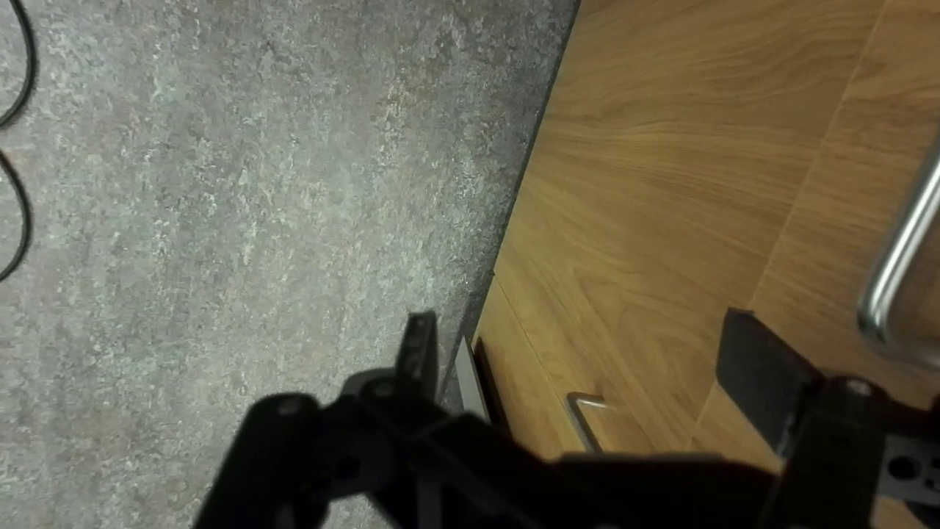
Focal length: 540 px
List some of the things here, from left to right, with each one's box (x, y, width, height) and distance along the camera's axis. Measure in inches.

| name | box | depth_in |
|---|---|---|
| black cable | [0, 0, 38, 281] | 33.1 |
| wooden cabinet | [477, 0, 463, 467] | 13.9 |

